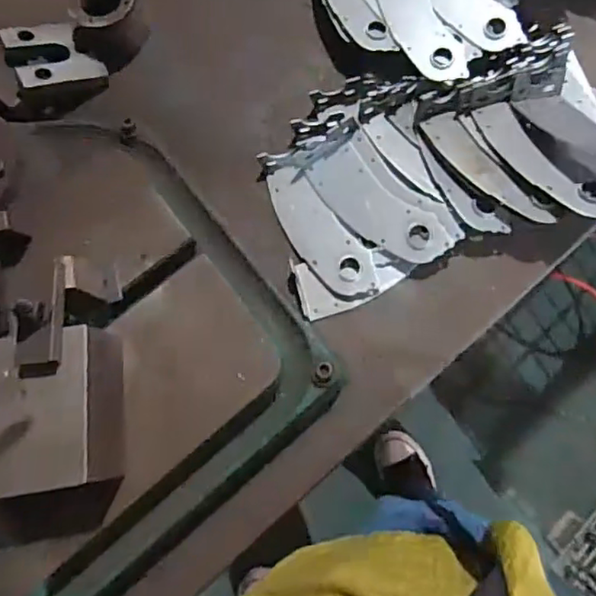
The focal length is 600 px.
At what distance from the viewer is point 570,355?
4.212ft

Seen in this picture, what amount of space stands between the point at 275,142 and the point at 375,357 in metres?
0.261

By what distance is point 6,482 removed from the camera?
49.5 centimetres

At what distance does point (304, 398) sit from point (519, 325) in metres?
0.892

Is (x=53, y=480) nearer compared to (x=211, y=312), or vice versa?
(x=53, y=480)

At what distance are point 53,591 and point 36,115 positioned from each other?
0.468 metres

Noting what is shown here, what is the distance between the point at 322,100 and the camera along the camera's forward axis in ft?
2.221

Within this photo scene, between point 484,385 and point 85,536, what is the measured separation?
3.254ft

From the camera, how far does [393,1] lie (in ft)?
2.077

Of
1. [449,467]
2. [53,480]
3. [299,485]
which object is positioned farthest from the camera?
[449,467]

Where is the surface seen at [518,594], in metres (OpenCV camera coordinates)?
(0.141, 0.182, 0.414)

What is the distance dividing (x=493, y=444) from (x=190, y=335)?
0.955 metres

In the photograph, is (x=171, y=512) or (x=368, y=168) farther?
(x=368, y=168)

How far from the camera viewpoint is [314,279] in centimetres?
63.8

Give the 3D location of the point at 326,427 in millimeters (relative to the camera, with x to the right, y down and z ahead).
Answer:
(30, 120, 621)

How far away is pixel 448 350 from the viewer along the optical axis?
63.0cm

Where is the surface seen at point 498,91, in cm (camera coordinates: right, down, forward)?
(21.2, -21.8, 59.7)

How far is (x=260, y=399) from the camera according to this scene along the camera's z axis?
582 mm

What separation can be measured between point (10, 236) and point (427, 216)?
0.407 m

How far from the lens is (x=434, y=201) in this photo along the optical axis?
2.036ft

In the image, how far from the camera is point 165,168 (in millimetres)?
630

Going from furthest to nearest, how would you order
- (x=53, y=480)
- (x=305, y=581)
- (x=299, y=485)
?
(x=299, y=485)
(x=53, y=480)
(x=305, y=581)
